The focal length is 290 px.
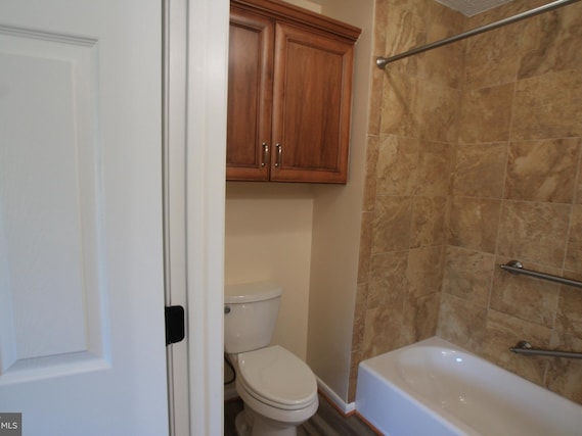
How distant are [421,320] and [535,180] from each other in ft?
3.49

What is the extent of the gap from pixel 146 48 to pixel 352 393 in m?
1.97

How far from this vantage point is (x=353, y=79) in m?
1.60

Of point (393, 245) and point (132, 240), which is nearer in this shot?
point (132, 240)

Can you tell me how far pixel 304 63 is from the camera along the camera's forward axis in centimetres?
143

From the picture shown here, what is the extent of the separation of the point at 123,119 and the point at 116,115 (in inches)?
0.6

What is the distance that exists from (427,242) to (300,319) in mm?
990

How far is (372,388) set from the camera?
1678mm

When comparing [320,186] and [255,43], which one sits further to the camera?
[320,186]

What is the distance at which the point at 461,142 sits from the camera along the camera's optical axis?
190cm

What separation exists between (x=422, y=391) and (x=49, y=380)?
1934 mm

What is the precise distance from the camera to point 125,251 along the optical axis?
0.59 m

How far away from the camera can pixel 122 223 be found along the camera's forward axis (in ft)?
1.90

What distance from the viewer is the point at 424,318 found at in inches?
79.2

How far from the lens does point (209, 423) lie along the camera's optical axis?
0.73 meters

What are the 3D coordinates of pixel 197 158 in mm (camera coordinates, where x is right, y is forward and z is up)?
(-209, 633, 132)

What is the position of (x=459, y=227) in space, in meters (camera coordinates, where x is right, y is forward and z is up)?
(1.09, 1.93, -0.06)

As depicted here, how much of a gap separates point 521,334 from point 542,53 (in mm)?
1507

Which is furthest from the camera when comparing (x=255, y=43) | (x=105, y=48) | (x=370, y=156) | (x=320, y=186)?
(x=320, y=186)

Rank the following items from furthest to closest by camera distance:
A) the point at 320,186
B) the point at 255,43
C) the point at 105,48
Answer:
the point at 320,186 > the point at 255,43 > the point at 105,48

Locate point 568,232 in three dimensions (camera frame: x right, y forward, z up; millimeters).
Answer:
(1369, 1494, -71)

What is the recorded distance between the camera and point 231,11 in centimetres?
122

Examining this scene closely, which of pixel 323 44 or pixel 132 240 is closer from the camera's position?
pixel 132 240
